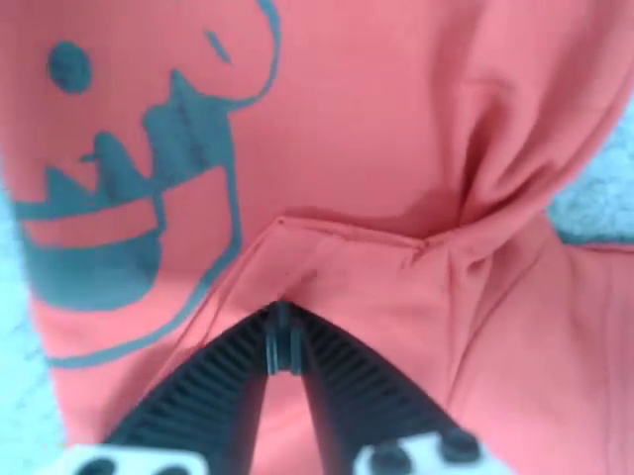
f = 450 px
### How far off is point (137, 84) from whoever took this picture? A rough figure will do.
about 0.11 m

### What depth does the camera see point (416, 19) at? A rough figure will do.
about 0.11 m

### Let me know the depth of point (164, 324). A rough figure will do.
about 0.14 m

### Find the distance between point (609, 70) and the camera. A rough figure will do.
about 0.11 m

### Looking at this photo, would you say point (314, 382) is nearer to the camera than point (121, 277)?
yes

